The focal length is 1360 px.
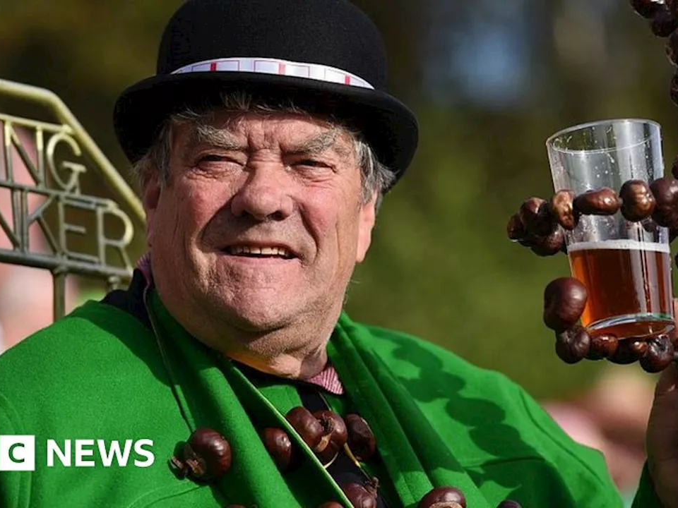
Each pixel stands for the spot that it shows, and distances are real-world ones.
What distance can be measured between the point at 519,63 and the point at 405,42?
89cm

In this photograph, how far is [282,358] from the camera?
3051mm

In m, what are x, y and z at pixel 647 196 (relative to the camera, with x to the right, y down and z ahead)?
(0.55, -0.10, 2.43)

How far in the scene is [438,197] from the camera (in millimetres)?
8225

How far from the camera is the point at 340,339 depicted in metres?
3.33

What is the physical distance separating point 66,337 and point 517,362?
16.7 feet

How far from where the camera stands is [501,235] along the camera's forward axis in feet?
27.2

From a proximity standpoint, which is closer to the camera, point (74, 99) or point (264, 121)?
point (264, 121)

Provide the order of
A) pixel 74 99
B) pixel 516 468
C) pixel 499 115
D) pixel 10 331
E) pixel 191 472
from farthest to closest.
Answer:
pixel 499 115 → pixel 74 99 → pixel 10 331 → pixel 516 468 → pixel 191 472

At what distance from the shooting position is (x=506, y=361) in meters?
7.76

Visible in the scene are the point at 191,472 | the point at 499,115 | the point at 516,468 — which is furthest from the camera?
the point at 499,115

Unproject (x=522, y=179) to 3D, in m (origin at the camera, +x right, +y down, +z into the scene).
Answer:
(1.18, -0.48, 8.78)

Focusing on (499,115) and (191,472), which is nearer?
(191,472)

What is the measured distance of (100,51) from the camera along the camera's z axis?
7.62 metres

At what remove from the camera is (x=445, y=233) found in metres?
8.07

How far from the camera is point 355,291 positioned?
7644mm

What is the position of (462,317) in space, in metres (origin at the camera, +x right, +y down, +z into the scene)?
(0.70, 0.36, 7.79)

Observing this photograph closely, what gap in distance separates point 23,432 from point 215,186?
65 centimetres

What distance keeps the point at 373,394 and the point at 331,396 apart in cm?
10

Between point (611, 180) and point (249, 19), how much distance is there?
0.92 meters

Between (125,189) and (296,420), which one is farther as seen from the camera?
(125,189)

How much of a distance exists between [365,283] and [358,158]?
15.2 feet

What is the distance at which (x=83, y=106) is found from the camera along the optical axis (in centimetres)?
766
